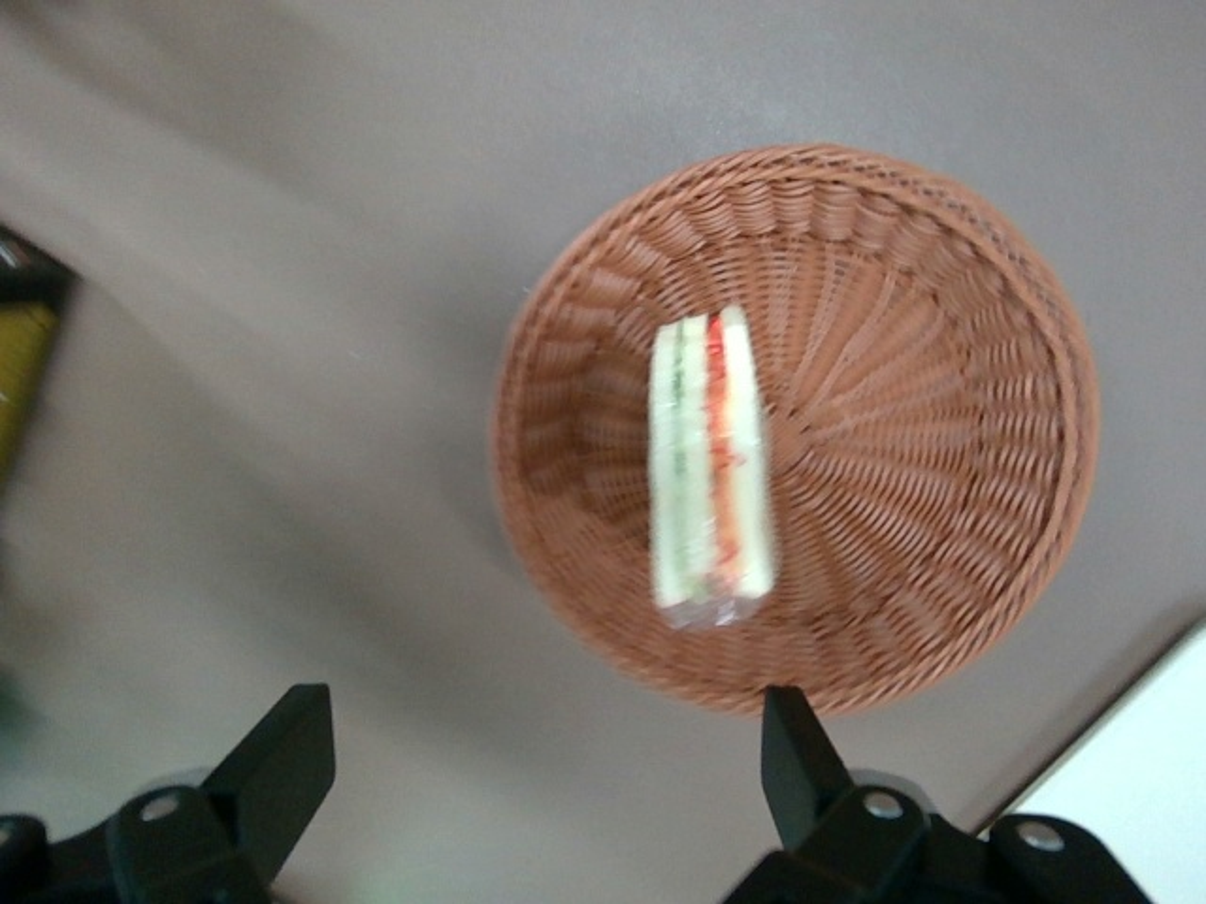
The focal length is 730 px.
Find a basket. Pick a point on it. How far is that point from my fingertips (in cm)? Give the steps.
Where the fingertips would meet: at (553, 695), depth ~ 16.3 cm
Basket: at (943, 377), depth ~ 38.2 cm
Ahead = object depth - fingertip depth = 38.2 - 16.3 = 21.9 cm
Right of the fingertips ~ 18.8 cm
Down from the fingertips ~ -9.7 cm
Straight-line distance = sqrt(ahead**2 + right**2 + down**2) = sqrt(21.9**2 + 18.8**2 + (-9.7)**2) = 30.4 cm
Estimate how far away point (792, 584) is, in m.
0.423
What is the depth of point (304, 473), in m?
0.461
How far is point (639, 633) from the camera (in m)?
0.419
